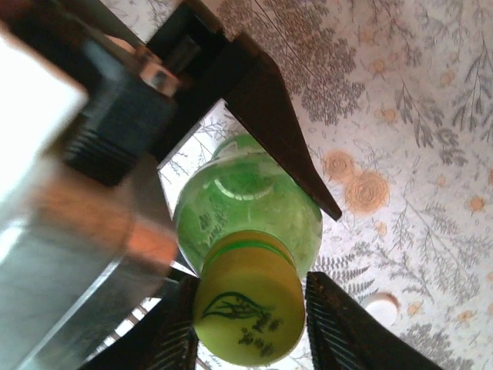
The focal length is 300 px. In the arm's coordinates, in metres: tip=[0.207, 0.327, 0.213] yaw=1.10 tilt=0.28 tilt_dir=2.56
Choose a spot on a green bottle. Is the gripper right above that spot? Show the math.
Green bottle: pixel (236, 244)
Spot straight below the gripper: (253, 288)
Offset right in the image ~ -0.005 m
Offset up in the image ~ 0.017 m
Image right, in the arm's axes = (cos(yaw), sin(yaw)) = (cos(1.10), sin(1.10)) = (0.454, 0.891)
Image up, in the arm's axes = (-sin(yaw), cos(yaw)) = (-0.891, 0.454)
Move = offset right * image right + offset up * image up = -0.005 * (0.454, 0.891) + 0.017 * (-0.891, 0.454) = (-0.017, 0.003) m
Goal = tip + move = (0.207, 0.327) + (-0.017, 0.003) = (0.190, 0.330) m
Distance to move = sqrt((-0.017)**2 + 0.003**2) = 0.017 m
Lined up (within 0.02 m)? 0.017 < 0.02, so yes
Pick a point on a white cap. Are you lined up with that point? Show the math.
White cap: pixel (380, 304)
Spot straight below the gripper: (253, 288)
Offset right in the image ~ 0.145 m
Offset up in the image ~ -0.139 m
Image right, in the arm's axes = (cos(yaw), sin(yaw)) = (cos(1.10), sin(1.10)) = (0.454, 0.891)
Image up, in the arm's axes = (-sin(yaw), cos(yaw)) = (-0.891, 0.454)
Move = offset right * image right + offset up * image up = 0.145 * (0.454, 0.891) + (-0.139) * (-0.891, 0.454) = (0.190, 0.066) m
Goal = tip + move = (0.207, 0.327) + (0.190, 0.066) = (0.397, 0.393) m
Distance to move = sqrt(0.190**2 + 0.066**2) = 0.201 m
Lined up (within 0.02 m)? 0.201 >= 0.02, so no
